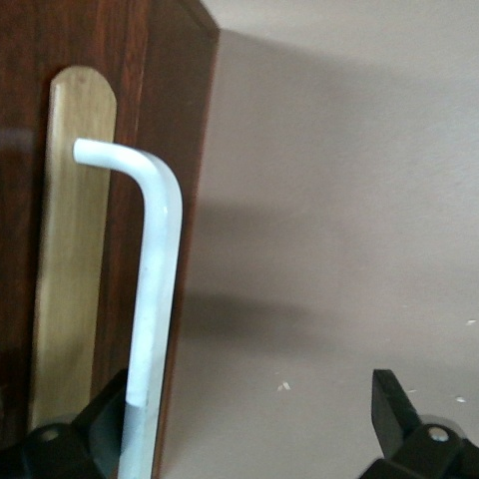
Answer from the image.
Question: In tool terms, how much left/right and up/down until the tool tip points at the handle seen at (155, 300)? Tell me briefly.
Answer: 29 millimeters left and 48 millimeters up in the tool frame.

Question: So how far away from us is the handle seen at (155, 300) in this picture? Tell me briefly.
Answer: About 119 millimeters from the camera.

